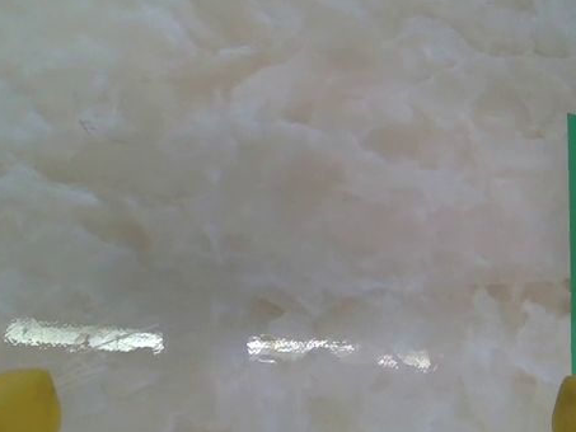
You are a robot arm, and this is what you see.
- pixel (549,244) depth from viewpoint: 213 millimetres
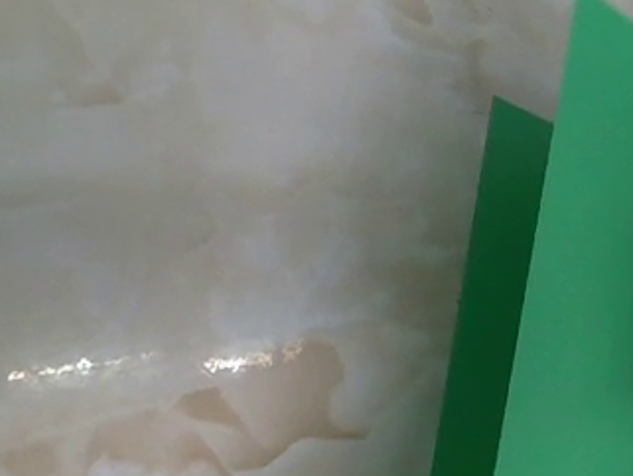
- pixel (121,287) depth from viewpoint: 170 millimetres
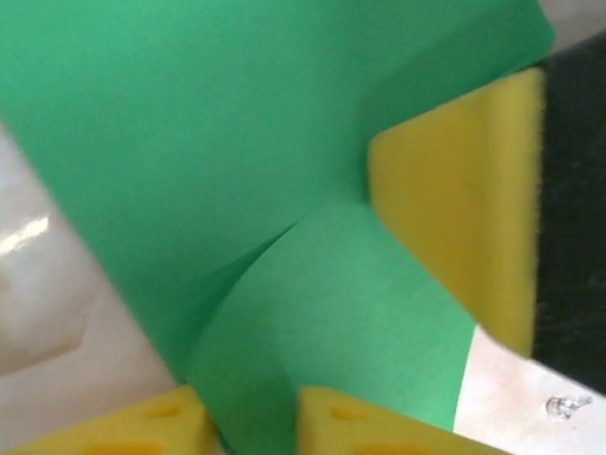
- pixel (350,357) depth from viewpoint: 100 millimetres
